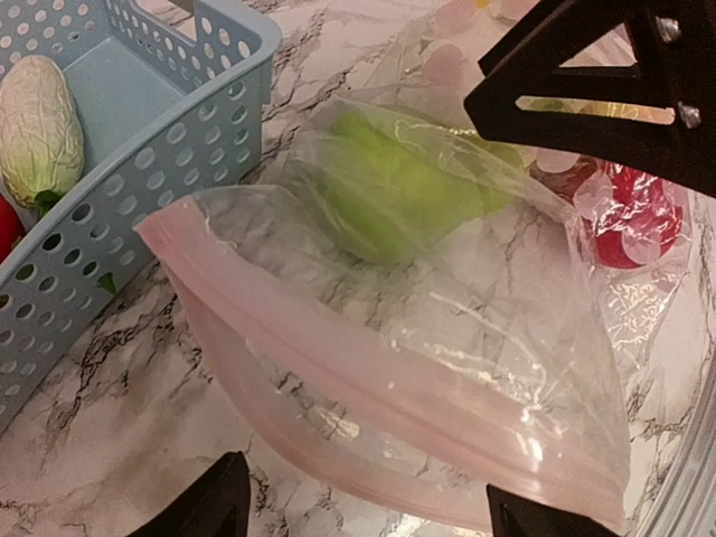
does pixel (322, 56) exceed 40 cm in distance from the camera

no

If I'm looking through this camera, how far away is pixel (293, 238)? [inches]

7.4

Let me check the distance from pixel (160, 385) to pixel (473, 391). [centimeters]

14.8

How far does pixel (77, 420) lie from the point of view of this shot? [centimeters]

14.0

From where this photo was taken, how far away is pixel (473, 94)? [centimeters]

9.5

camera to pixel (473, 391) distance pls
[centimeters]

16.9

